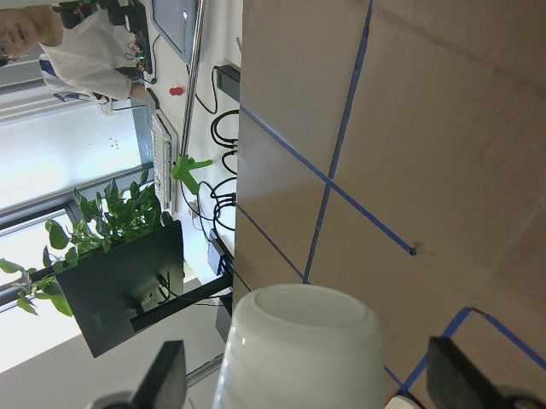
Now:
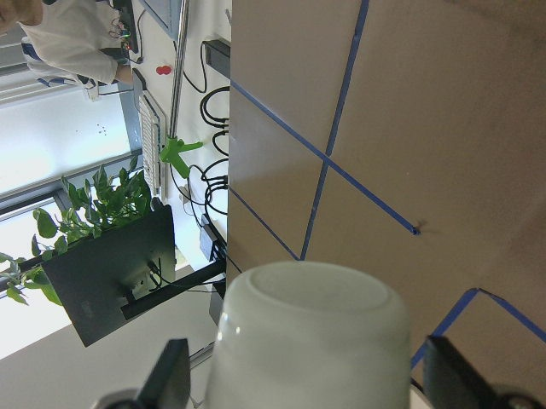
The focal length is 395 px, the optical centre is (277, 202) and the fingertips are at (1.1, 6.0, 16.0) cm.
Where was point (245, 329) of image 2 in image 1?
[249, 340]
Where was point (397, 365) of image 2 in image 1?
[373, 371]
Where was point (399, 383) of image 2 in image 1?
[373, 385]
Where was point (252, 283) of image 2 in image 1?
[255, 302]
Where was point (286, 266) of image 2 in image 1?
[284, 288]
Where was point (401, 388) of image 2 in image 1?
[375, 391]
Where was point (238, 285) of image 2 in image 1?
[244, 303]
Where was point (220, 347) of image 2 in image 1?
[229, 354]
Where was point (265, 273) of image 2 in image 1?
[267, 294]
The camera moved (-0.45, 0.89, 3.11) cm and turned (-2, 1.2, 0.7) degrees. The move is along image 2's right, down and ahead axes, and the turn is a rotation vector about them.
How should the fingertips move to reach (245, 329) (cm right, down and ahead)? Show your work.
Same point in image 1: (249, 340)
Lens distortion: small
Corrected for the turn = (249, 340) rotated by (2, -1.2, -0.7) degrees = (243, 325)
Parallax in y = 325 - 329 = -4 px, too small to triangulate
Depth by eye: about 13.2 cm
Right of the camera = (x - centre x) * depth / focal length = (245 - 277) * 13.2 / 395 = -1.1 cm
Down from the camera = (y - centre y) * depth / focal length = (329 - 202) * 13.2 / 395 = 4.2 cm
Offset = (right, down, depth) - fingertips = (-1.1, 4.2, 13.2) - (1.1, 6.0, 16.0) = (-2.2, -1.8, -2.8) cm
Is that point where the fingertips would close? no
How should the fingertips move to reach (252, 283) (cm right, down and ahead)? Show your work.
Same point in image 1: (255, 302)
Lens distortion: small
Corrected for the turn = (255, 302) rotated by (2, -1.2, -0.7) degrees = (248, 288)
Parallax in y = 288 - 283 = 5 px, too small to triangulate
Depth by eye: about 14.0 cm
Right of the camera = (x - centre x) * depth / focal length = (252 - 277) * 14.0 / 395 = -0.9 cm
Down from the camera = (y - centre y) * depth / focal length = (283 - 202) * 14.0 / 395 = 2.9 cm
Offset = (right, down, depth) - fingertips = (-0.9, 2.9, 14.0) - (1.1, 6.0, 16.0) = (-2.0, -3.1, -2.0) cm
Is that point where the fingertips would close? no
